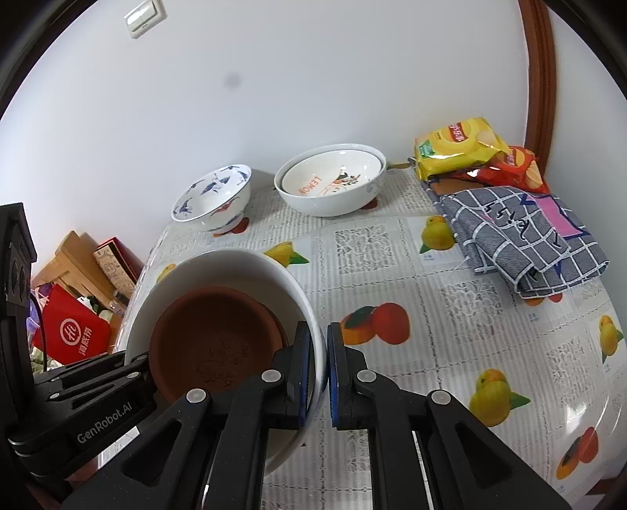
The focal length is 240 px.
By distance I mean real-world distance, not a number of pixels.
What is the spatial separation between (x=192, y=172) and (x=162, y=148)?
0.334ft

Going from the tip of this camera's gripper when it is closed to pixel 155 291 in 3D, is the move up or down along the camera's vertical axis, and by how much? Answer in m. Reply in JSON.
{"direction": "up", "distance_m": 0.022}

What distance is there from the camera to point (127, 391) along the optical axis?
0.067m

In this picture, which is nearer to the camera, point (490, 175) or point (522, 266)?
point (522, 266)

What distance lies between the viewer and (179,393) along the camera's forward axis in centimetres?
9.3

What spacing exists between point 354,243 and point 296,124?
27.8cm

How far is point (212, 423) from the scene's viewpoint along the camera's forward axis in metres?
0.061

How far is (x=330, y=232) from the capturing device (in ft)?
1.202

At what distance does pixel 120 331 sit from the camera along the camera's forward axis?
34.9 cm

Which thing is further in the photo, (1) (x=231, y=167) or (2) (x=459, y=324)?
(1) (x=231, y=167)

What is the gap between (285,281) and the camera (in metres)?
0.114

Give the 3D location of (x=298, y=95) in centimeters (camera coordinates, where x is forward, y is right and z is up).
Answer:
(37.4, -3.7, 32.8)

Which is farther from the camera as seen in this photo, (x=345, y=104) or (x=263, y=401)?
(x=345, y=104)

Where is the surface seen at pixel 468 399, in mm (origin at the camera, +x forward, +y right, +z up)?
(183, 151, -132)

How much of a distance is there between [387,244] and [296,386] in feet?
0.947

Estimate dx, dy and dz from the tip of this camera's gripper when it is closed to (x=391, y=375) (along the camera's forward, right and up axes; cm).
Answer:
(9.5, 7.4, -7.4)

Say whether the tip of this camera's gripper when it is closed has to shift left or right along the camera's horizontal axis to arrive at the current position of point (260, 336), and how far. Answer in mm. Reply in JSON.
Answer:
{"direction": "left", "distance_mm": 30}

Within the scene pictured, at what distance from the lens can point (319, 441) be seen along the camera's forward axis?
19.5 centimetres

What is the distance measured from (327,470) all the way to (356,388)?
0.604 feet

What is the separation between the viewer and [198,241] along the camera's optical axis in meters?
0.453

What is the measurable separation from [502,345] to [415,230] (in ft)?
0.663

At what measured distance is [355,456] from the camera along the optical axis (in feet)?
0.583

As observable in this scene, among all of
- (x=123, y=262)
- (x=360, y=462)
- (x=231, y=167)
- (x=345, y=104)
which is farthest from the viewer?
(x=123, y=262)

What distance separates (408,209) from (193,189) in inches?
17.26

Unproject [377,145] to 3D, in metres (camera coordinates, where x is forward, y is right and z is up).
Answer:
(0.453, 0.124, 0.256)

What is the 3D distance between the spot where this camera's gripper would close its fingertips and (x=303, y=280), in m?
0.201

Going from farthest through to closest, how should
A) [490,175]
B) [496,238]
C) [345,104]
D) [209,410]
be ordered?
1. [345,104]
2. [490,175]
3. [496,238]
4. [209,410]
